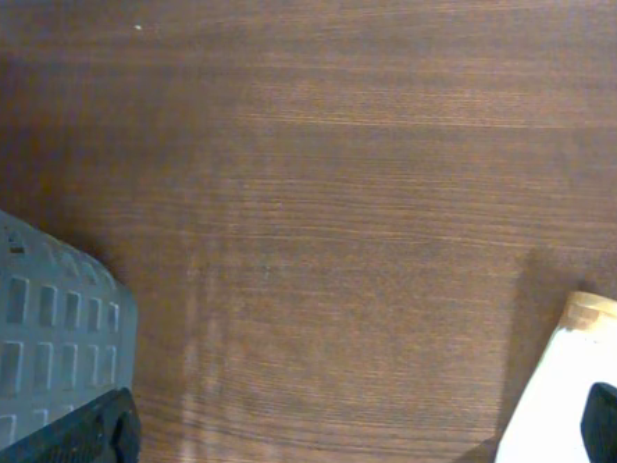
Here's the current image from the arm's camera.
How far does the grey basket @ (27, 312) sit from the gripper fingertips?
=> 9.3 inches
